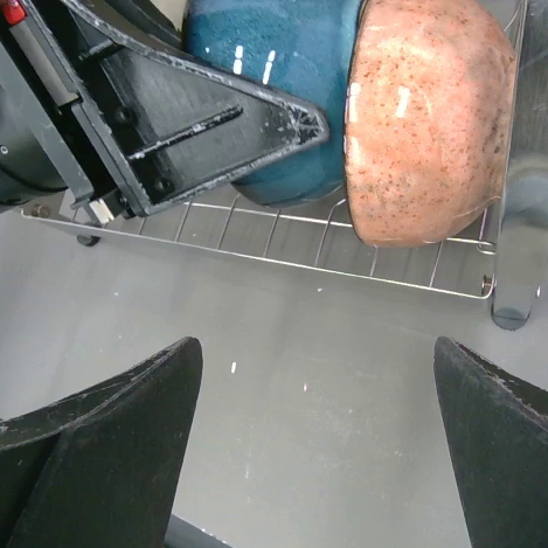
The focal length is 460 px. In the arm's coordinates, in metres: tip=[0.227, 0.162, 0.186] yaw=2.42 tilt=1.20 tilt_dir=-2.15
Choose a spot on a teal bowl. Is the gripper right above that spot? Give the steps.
Teal bowl: at (290, 46)
Where the gripper would land: (409, 388)
Gap right in the picture: about -0.010 m
Gap up in the picture: about 0.119 m
Picture right, in the arm's axes = (cos(yaw), sin(yaw)) = (cos(2.42), sin(2.42)) = (-0.751, 0.661)
Picture up, in the arm's axes = (-sin(yaw), cos(yaw)) = (-0.661, -0.751)
Move = gap right * picture right + gap up * picture up = -0.010 * (-0.751, 0.661) + 0.119 * (-0.661, -0.751) = (-0.071, -0.096) m
Target = tip + move = (0.227, 0.162) + (-0.071, -0.096) = (0.156, 0.066) m
Distance to move = sqrt((-0.071)^2 + (-0.096)^2) = 0.119 m
Lined up (within 0.02 m)? 0.119 >= 0.02, so no
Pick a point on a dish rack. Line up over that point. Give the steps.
Dish rack: at (230, 227)
Where the gripper would land: (409, 388)
Gap right in the picture: about -0.142 m
Gap up in the picture: about 0.136 m
Picture right, in the arm's axes = (cos(yaw), sin(yaw)) = (cos(2.42), sin(2.42)) = (-0.751, 0.661)
Picture up, in the arm's axes = (-sin(yaw), cos(yaw)) = (-0.661, -0.751)
Move = gap right * picture right + gap up * picture up = -0.142 * (-0.751, 0.661) + 0.136 * (-0.661, -0.751) = (0.017, -0.196) m
Target = tip + move = (0.227, 0.162) + (0.017, -0.196) = (0.244, -0.034) m
Distance to move = sqrt(0.017^2 + (-0.196)^2) = 0.197 m
Lined up already (within 0.02 m)? 0.197 >= 0.02, so no
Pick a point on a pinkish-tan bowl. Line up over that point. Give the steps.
Pinkish-tan bowl: at (434, 64)
Where the gripper would land: (409, 388)
Gap right in the picture: about 0.044 m
Gap up in the picture: about 0.108 m
Picture right, in the arm's axes = (cos(yaw), sin(yaw)) = (cos(2.42), sin(2.42)) = (-0.751, 0.661)
Picture up, in the arm's axes = (-sin(yaw), cos(yaw)) = (-0.661, -0.751)
Move = gap right * picture right + gap up * picture up = 0.044 * (-0.751, 0.661) + 0.108 * (-0.661, -0.751) = (-0.104, -0.052) m
Target = tip + move = (0.227, 0.162) + (-0.104, -0.052) = (0.123, 0.110) m
Distance to move = sqrt((-0.104)^2 + (-0.052)^2) = 0.116 m
Lined up already (within 0.02 m)? 0.116 >= 0.02, so no
